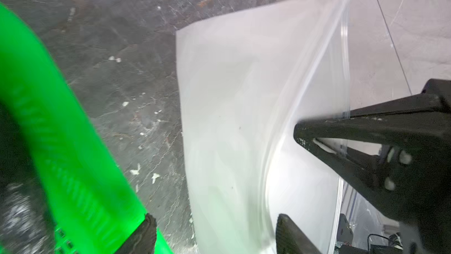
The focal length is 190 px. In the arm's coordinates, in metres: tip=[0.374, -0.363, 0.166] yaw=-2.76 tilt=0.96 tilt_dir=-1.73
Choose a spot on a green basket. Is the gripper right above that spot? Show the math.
Green basket: pixel (2, 60)
Spot straight below the gripper: (138, 206)
Offset right in the image ≈ -0.110 m
Offset up in the image ≈ 0.086 m
Image right, in the arm's axes = (cos(yaw), sin(yaw)) = (cos(-2.76), sin(-2.76)) = (-0.928, -0.372)
Image up, in the arm's axes = (-sin(yaw), cos(yaw)) = (0.372, -0.928)
Move = offset right * image right + offset up * image up = -0.110 * (-0.928, -0.372) + 0.086 * (0.372, -0.928) = (0.134, -0.039) m
Target = tip + move = (0.374, -0.363) + (0.134, -0.039) = (0.508, -0.402) m
Length of the move = sqrt(0.134^2 + (-0.039)^2) = 0.140 m
Lined up (within 0.02 m)? 0.140 >= 0.02, so no
